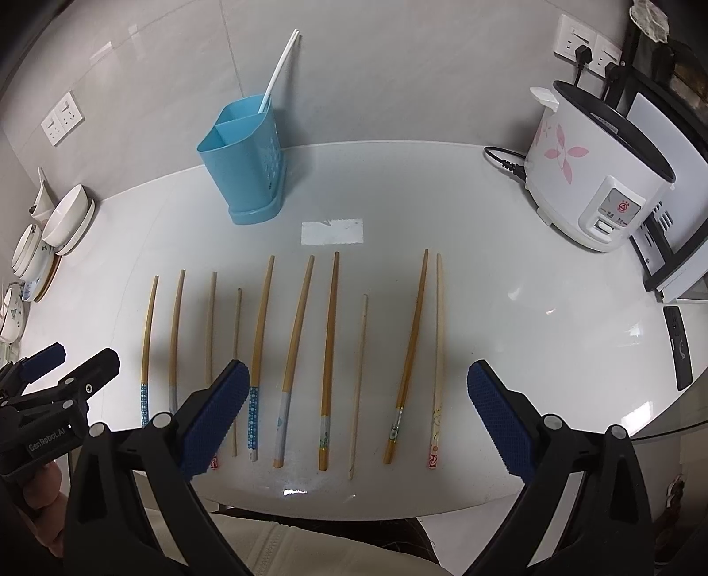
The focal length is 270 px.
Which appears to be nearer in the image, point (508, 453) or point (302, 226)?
point (508, 453)

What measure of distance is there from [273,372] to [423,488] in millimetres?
190

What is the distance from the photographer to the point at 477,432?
22.7 cm

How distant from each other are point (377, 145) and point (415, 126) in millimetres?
78

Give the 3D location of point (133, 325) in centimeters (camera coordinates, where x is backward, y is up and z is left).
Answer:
(-28.7, -5.3, 32.7)

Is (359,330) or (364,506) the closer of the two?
(364,506)

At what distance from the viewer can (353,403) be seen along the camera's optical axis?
0.25m

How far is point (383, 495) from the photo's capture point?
20.3cm

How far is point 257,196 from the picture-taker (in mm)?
325

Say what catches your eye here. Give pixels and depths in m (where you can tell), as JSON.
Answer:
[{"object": "chopsticks", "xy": [330, 355], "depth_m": 0.271}, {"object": "utensil holder", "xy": [244, 160], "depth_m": 0.266}, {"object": "rice cooker", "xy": [598, 177]}]

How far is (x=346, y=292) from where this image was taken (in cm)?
30.5

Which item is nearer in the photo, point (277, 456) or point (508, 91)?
point (277, 456)

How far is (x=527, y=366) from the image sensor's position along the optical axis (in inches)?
10.02

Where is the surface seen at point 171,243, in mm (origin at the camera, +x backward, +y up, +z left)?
(-354, 73, 301)

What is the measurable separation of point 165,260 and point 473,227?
457 millimetres

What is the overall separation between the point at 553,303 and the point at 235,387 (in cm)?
35.7

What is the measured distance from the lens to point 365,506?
0.649 ft

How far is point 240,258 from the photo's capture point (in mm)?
332
